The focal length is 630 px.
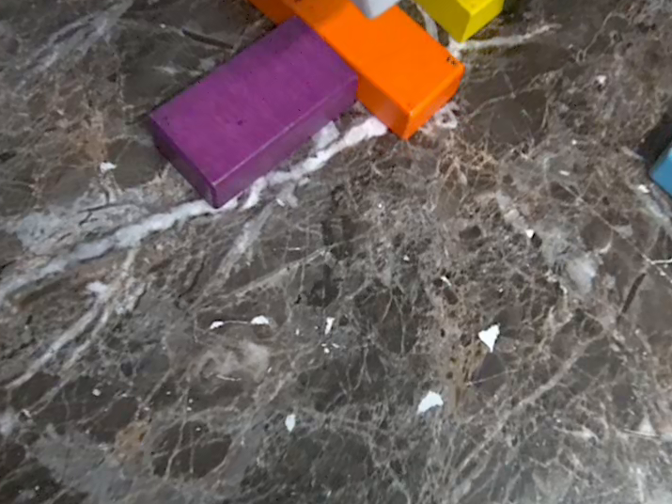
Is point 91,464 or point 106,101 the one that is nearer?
point 91,464

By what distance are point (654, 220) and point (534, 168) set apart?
47 millimetres

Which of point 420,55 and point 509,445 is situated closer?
point 509,445

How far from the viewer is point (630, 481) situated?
6.96 inches

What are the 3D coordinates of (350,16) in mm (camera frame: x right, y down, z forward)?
(6, -71, 218)

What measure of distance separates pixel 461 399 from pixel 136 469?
0.091m

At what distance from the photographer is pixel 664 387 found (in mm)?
190

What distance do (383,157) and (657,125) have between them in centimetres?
10.8

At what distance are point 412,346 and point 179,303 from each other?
6.9 centimetres

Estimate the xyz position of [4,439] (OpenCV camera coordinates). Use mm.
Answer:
(-83, 46, 171)

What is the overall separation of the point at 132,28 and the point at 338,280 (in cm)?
10.5

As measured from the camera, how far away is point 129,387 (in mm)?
179

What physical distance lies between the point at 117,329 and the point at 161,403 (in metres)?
0.024

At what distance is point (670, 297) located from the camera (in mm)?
203

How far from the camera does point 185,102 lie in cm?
19.9

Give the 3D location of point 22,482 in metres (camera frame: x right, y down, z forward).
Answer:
(-0.078, 0.055, 0.167)

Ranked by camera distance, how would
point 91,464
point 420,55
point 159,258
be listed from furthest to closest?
point 420,55 → point 159,258 → point 91,464

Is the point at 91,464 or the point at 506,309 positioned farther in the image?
the point at 506,309

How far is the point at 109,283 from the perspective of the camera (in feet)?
0.624

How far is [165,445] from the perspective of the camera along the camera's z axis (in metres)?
0.173

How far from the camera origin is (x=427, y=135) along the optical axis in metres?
0.220

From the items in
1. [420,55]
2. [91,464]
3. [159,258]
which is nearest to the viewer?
[91,464]

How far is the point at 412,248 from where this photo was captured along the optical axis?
0.202m
